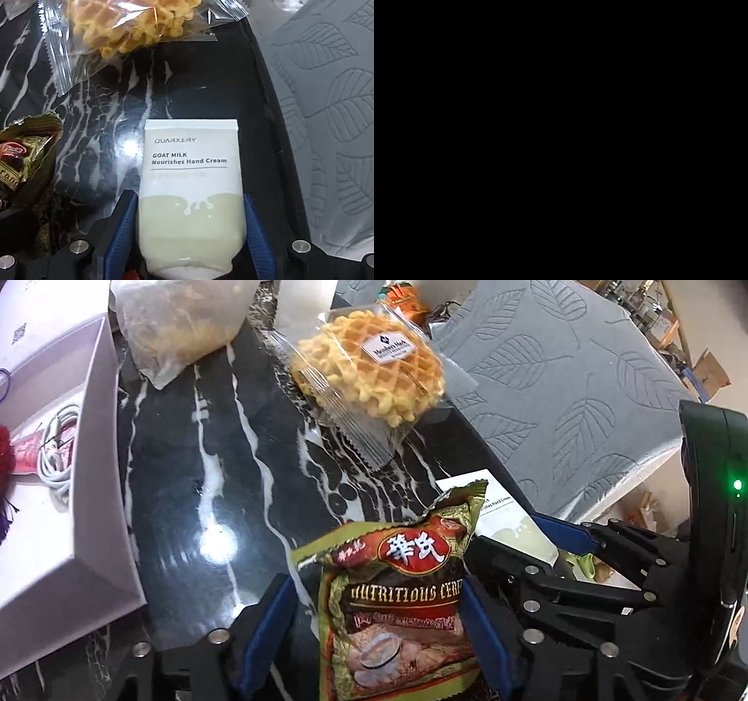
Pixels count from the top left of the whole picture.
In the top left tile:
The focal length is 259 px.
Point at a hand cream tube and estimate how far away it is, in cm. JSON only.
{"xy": [192, 198], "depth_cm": 11.2}
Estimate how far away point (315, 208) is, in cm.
32.5
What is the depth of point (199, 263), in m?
0.09
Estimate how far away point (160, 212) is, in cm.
10.8
